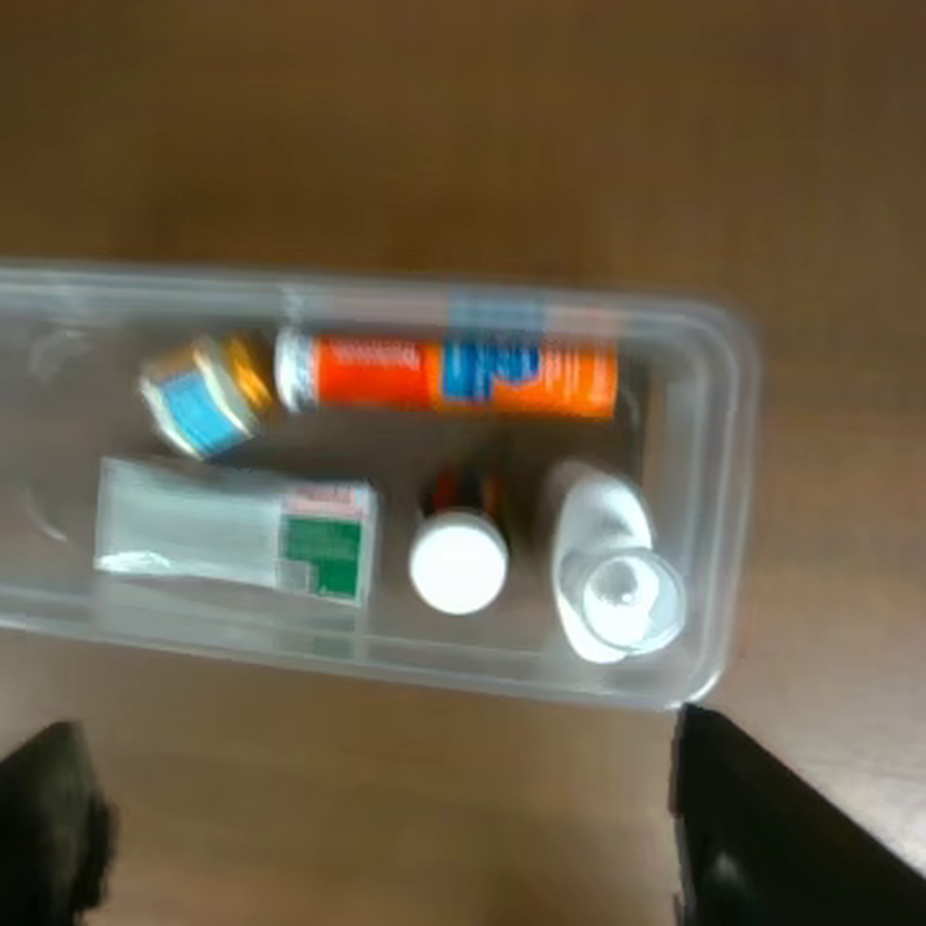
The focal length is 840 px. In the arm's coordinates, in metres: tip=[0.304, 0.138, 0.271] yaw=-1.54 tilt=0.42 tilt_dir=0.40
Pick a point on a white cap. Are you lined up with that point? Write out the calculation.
White cap: at (461, 551)
Going straight down, the gripper lands at: (434, 552)
Offset right in the picture ≈ 0.008 m
Offset up in the picture ≈ 0.000 m
Picture right, in the arm's axes = (cos(yaw), sin(yaw)) = (cos(-1.54), sin(-1.54)) = (0.031, -1.000)
Picture up, in the arm's axes = (-sin(yaw), cos(yaw)) = (1.000, 0.031)
Move = offset right * picture right + offset up * picture up = 0.008 * (0.031, -1.000) + 0.000 * (1.000, 0.031) = (0.000, -0.008) m
New position = tip + move = (0.304, 0.138) + (0.000, -0.008) = (0.304, 0.130) m
Length of the move = sqrt(0.000^2 + (-0.008)^2) = 0.008 m
Lined up (within 0.02 m)? 0.008 < 0.02, so yes
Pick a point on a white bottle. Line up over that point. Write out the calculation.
White bottle: at (616, 582)
Going straight down, the gripper lands at: (434, 552)
Offset right in the picture ≈ 0.054 m
Offset up in the picture ≈ -0.007 m
Picture right, in the arm's axes = (cos(yaw), sin(yaw)) = (cos(-1.54), sin(-1.54)) = (0.031, -1.000)
Picture up, in the arm's axes = (-sin(yaw), cos(yaw)) = (1.000, 0.031)
Move = offset right * picture right + offset up * picture up = 0.054 * (0.031, -1.000) + (-0.007) * (1.000, 0.031) = (-0.005, -0.054) m
New position = tip + move = (0.304, 0.138) + (-0.005, -0.054) = (0.299, 0.084) m
Length of the move = sqrt((-0.005)^2 + (-0.054)^2) = 0.054 m
Lined up before moving (within 0.02 m)? 0.054 >= 0.02, so no
